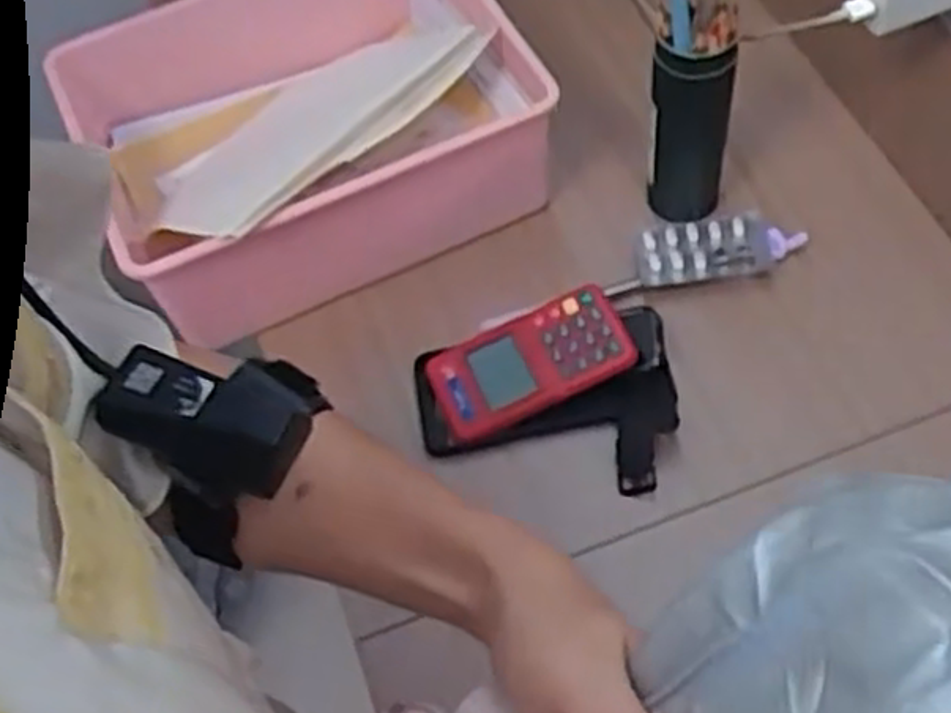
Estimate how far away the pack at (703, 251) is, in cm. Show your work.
Edges: (635, 260), (768, 242)
Physical size ≈ 9.5 cm
Size in pixels = √((768 − 635)² + (260 − 242)²) = 134 px
Focal length ≈ 1100 px
Distance = focal length × physical size / size in pixels = 1100 × 9.5 / 134 = 78.0 cm
